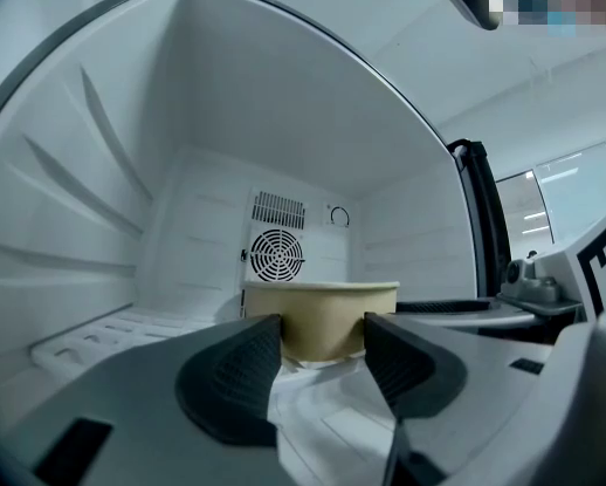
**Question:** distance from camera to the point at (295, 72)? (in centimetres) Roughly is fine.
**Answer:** approx. 12 cm

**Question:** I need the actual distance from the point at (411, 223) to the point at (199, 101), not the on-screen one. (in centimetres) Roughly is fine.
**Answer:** approx. 33 cm

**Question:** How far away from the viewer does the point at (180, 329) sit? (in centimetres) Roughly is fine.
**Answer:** approx. 19 cm

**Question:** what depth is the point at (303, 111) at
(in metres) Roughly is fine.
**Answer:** approx. 0.16 m

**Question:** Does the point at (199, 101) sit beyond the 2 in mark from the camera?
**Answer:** yep

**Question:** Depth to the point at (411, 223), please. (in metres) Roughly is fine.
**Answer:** approx. 0.25 m

